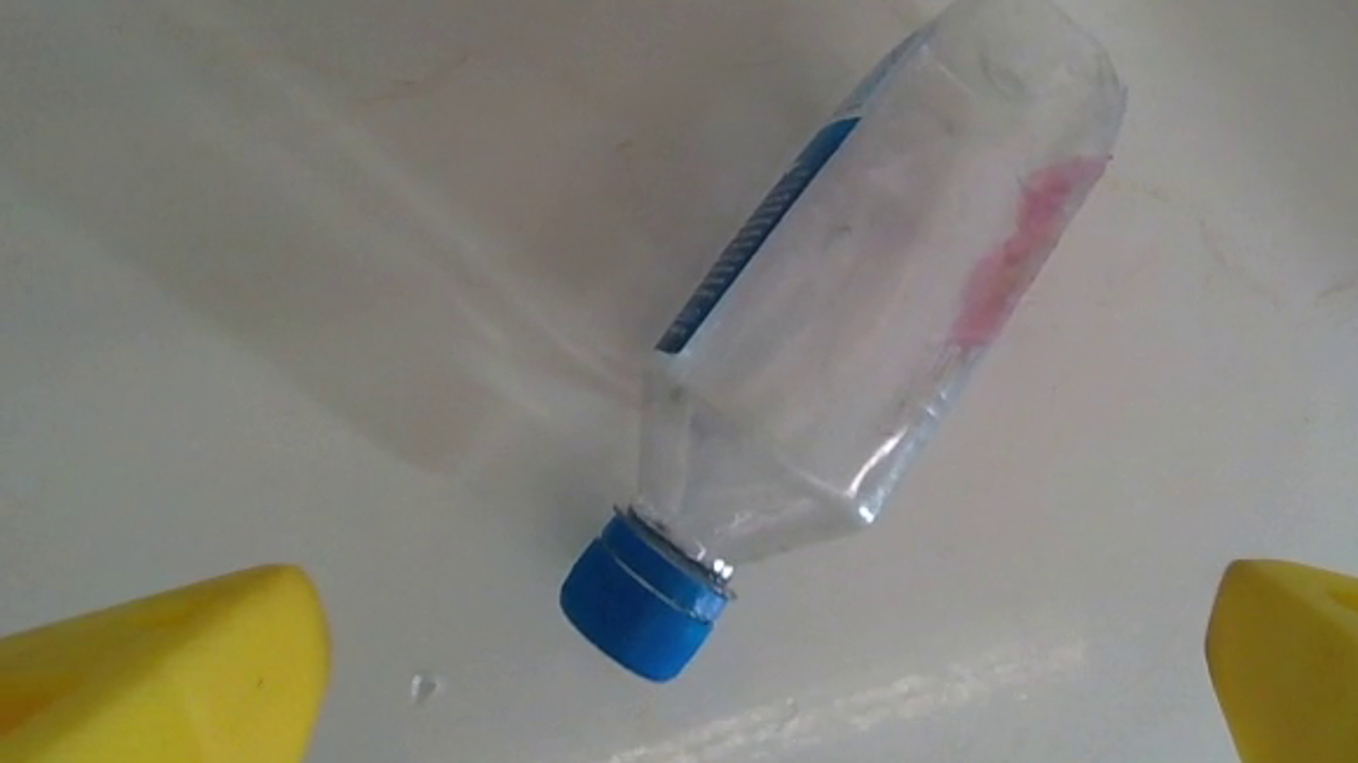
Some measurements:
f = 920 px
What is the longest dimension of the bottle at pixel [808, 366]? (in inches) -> Around 6.5 in.
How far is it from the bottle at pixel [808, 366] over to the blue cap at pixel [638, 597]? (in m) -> Around 0.055 m.
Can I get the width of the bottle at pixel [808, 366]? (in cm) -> Around 5.5 cm.
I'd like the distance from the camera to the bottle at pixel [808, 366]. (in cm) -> Around 18.2 cm.
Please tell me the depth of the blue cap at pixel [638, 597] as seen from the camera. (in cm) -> Around 17.6 cm.
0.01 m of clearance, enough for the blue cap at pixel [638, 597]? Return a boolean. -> False
